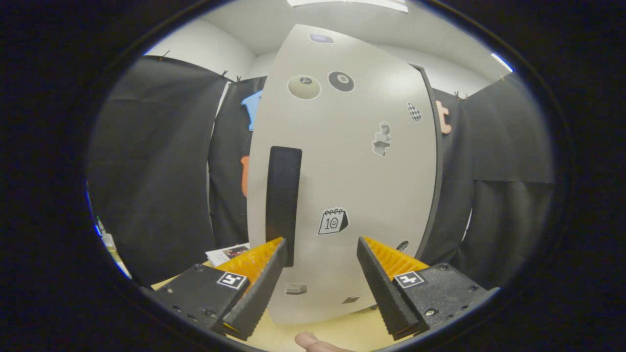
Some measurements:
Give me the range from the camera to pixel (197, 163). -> 31.0 inches
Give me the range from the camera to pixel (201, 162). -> 32.4 inches
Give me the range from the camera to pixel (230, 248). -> 24.6 inches
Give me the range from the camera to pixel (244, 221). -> 34.6 inches
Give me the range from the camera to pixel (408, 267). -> 3.2 inches
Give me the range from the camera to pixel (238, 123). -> 35.0 inches
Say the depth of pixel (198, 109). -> 27.4 inches
